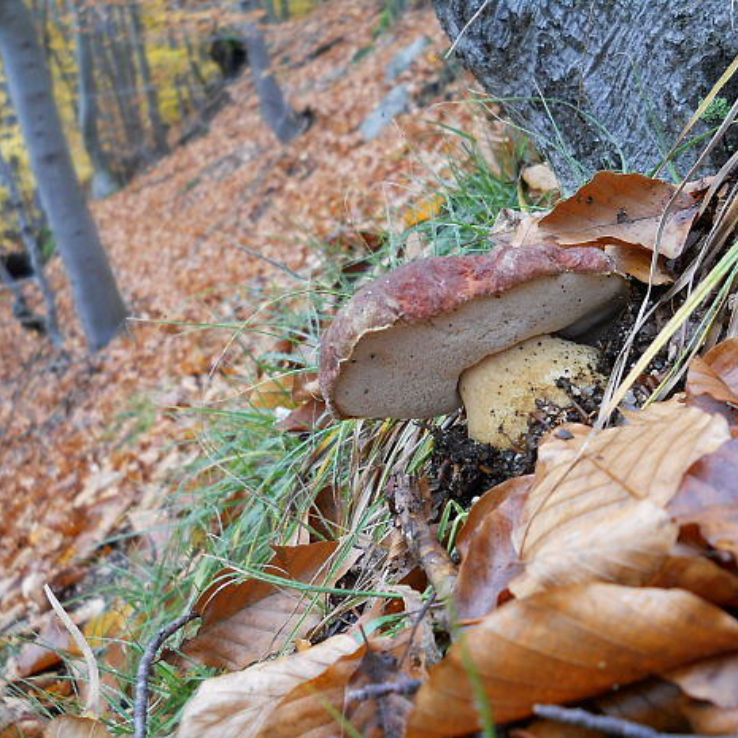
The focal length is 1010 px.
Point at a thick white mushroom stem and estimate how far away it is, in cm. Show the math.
Pixel: (522, 386)
Opposite edges: (467, 418), (591, 346)
Size in pixels = sqrt((591 - 467)**2 + (418 - 346)**2) = 143 px
Real size ~ 5.8 cm
Distance from the camera = focal length * real size / size in pixels = 1010 * 5.8 / 143 = 41.0 cm
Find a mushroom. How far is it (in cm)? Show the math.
Pixel: (468, 335)
Opposite edges: (322, 376), (624, 294)
Size in pixels = sqrt((624 - 322)**2 + (376 - 294)**2) = 313 px
Real size ~ 12.0 cm
Distance from the camera = focal length * real size / size in pixels = 1010 * 12.0 / 313 = 38.7 cm
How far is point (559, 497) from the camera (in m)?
0.305
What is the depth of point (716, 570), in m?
0.264
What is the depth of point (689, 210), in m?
0.420
